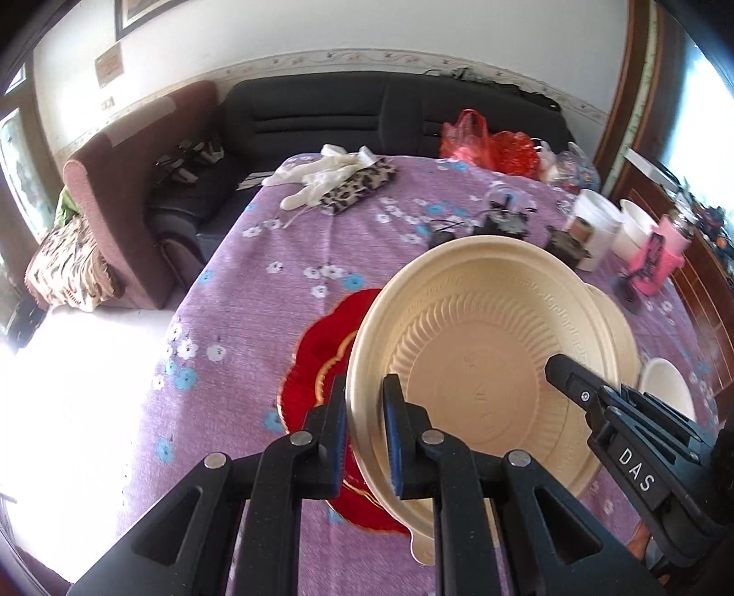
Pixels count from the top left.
### The purple flowered tablecloth at x=285, y=284 — depth?
About 31.0 cm

### how far apart the purple flowered tablecloth at x=285, y=284 and the red scalloped plate at x=317, y=362
About 13.1 cm

### From where this photo was taken, how far away is the dark sofa at x=321, y=119?
About 109.2 cm

### Report the depth value at the cream ribbed plastic plate at x=482, y=366.
About 15.1 cm

### Find the distance between the spot at pixel x=485, y=87 and the camera.
About 97.4 cm

### Answer this for the image: the spot at pixel x=500, y=341 closer to the camera than the spot at pixel x=569, y=187? Yes or no?
Yes

